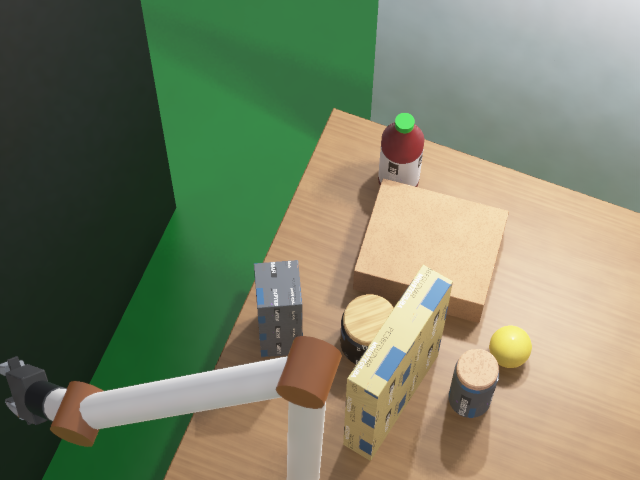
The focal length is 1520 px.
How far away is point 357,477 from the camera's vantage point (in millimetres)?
2341

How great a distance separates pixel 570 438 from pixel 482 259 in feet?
1.023

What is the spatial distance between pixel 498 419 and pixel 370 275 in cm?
30.2

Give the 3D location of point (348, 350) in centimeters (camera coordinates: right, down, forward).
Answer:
(4.5, 17.3, 238.7)

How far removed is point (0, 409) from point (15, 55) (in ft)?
2.406

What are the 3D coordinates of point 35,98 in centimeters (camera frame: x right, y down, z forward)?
(-42.7, -21.2, 228.4)

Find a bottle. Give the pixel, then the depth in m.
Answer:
(401,151), 2.428 m

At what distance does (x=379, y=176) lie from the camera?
2.544 meters

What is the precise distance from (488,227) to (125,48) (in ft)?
2.273

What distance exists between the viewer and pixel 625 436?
2372mm

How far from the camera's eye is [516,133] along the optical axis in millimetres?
2963

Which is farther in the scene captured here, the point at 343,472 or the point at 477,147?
the point at 477,147

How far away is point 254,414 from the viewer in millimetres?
2385

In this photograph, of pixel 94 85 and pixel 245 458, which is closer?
pixel 245 458

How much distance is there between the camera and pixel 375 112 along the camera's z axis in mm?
3099

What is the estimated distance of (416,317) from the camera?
214.7cm

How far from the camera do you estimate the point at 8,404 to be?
2.063 m

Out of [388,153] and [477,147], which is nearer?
[388,153]
